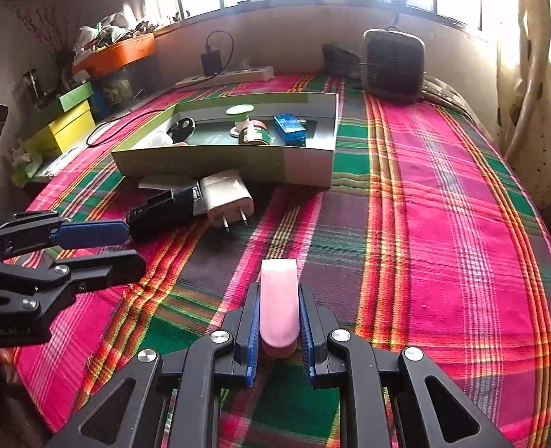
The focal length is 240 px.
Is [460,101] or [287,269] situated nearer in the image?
[287,269]

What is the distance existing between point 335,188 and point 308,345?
0.457ft

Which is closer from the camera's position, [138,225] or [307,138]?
[138,225]

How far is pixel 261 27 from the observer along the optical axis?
1.533 ft

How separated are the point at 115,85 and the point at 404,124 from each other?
0.74m

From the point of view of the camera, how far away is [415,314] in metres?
0.11

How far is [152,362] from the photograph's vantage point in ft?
0.20

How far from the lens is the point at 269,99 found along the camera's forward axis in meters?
0.28

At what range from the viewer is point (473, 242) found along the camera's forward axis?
136mm

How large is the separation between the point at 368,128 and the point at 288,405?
11.50 inches

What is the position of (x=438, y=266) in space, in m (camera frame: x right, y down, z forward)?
(0.107, 0.027, 0.128)

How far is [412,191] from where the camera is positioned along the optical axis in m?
0.18

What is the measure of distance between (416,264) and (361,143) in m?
0.16

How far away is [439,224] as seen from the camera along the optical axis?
0.15 m

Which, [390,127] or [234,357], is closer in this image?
[234,357]

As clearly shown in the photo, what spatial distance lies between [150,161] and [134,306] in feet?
0.49

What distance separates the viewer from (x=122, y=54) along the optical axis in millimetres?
427

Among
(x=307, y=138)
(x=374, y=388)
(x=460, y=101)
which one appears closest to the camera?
(x=374, y=388)

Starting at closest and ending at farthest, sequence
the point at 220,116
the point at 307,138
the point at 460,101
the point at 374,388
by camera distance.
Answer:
the point at 374,388
the point at 307,138
the point at 220,116
the point at 460,101

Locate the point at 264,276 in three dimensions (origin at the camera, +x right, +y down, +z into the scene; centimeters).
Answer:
(-0.5, 2.5, 11.1)

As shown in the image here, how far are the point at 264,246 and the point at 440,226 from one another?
0.13 meters

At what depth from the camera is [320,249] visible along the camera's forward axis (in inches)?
5.90

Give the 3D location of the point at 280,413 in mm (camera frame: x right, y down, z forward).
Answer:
(2, 88, 85)
